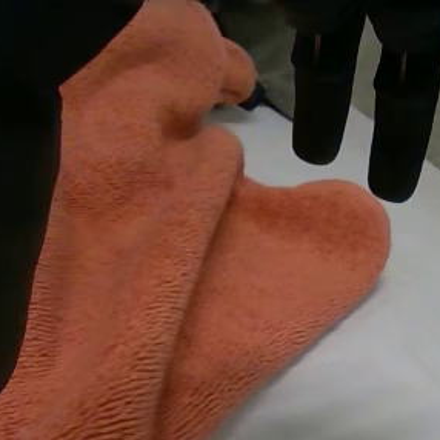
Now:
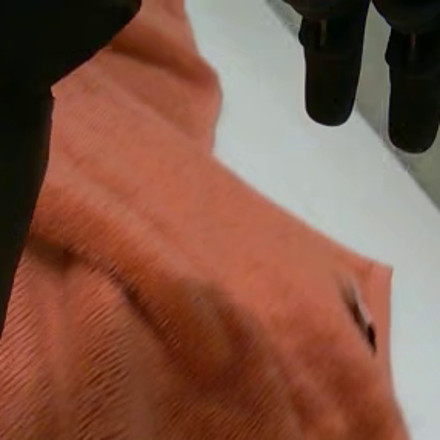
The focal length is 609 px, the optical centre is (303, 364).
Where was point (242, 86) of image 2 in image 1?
out of view
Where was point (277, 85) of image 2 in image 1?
out of view
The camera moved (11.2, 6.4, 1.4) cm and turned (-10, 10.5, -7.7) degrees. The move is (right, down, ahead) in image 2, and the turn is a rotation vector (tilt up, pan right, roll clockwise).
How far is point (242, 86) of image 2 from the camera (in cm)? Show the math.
Same point in image 1: out of view, so can't triangulate
Depth by eye ~ 49.1 cm
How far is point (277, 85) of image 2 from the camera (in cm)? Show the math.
Same point in image 1: out of view, so can't triangulate
Depth by eye ~ 55.3 cm
